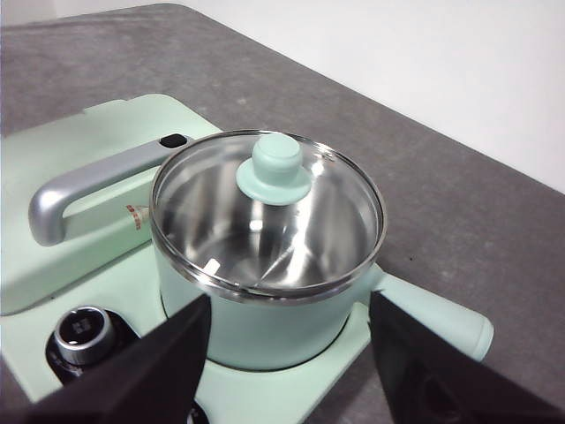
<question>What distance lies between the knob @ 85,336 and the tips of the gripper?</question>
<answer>I'd put it at 19.4 cm.</answer>
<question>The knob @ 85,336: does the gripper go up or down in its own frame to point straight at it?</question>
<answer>Shift down.</answer>
